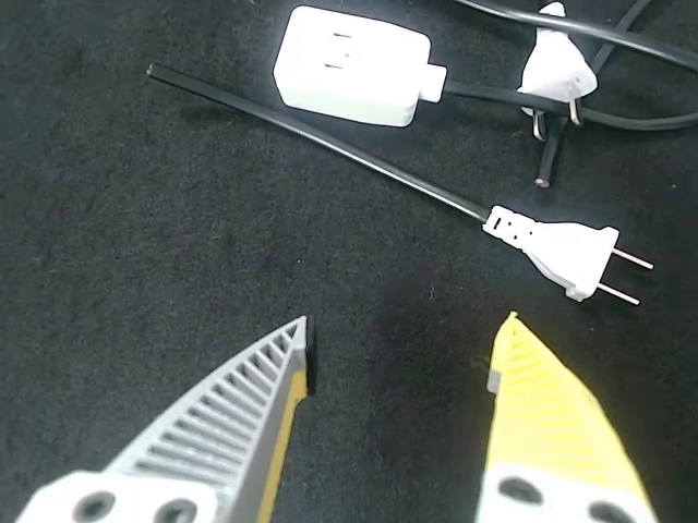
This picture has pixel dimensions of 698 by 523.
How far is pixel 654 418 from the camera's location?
157mm

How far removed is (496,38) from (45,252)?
0.183 meters

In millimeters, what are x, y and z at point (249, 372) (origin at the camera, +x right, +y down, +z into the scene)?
(-19, 25, 105)

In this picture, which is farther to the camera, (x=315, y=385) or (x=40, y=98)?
(x=40, y=98)

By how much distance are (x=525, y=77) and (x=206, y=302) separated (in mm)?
136

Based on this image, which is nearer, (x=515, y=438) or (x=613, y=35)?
(x=515, y=438)

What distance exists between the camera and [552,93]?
0.543 ft

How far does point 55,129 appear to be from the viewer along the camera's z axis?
18.9cm

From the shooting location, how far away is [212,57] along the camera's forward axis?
0.625ft

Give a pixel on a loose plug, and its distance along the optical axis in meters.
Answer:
(561, 255), 0.157 meters

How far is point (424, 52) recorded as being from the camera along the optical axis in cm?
16.5

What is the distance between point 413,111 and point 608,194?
0.073 m

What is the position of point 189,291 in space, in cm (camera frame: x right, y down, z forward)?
(-5.2, 1.3, 17.4)

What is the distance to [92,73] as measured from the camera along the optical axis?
19.2 centimetres

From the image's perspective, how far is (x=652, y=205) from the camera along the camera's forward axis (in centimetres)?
17.0

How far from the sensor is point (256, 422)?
0.302 ft

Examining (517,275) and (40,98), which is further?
(40,98)

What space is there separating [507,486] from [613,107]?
0.491 ft
